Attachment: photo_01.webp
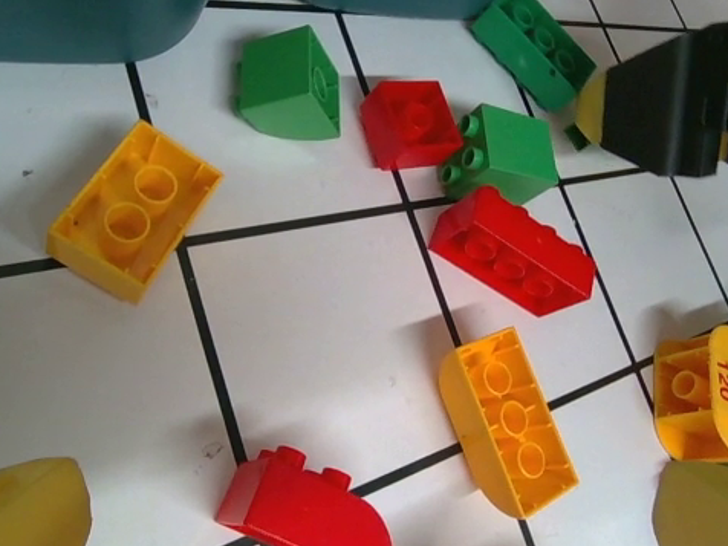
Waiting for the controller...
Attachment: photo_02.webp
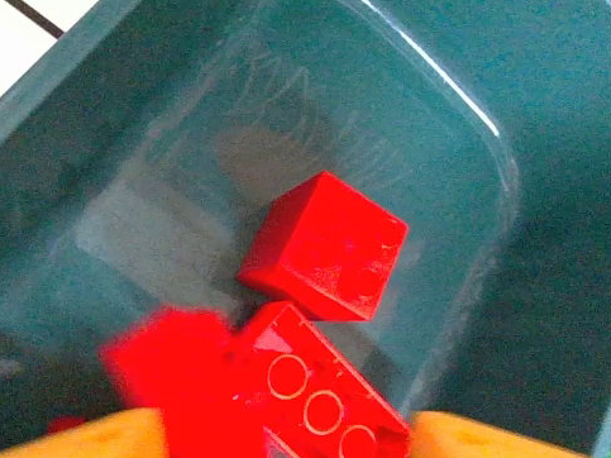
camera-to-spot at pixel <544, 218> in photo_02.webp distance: 208 mm
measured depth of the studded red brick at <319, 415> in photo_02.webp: 148 mm
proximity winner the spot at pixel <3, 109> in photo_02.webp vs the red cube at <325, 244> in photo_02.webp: The spot at pixel <3, 109> in photo_02.webp
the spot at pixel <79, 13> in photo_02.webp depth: 159 mm
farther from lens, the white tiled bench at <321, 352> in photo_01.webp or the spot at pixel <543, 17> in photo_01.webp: The spot at pixel <543, 17> in photo_01.webp
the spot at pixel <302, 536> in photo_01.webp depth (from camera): 166 mm
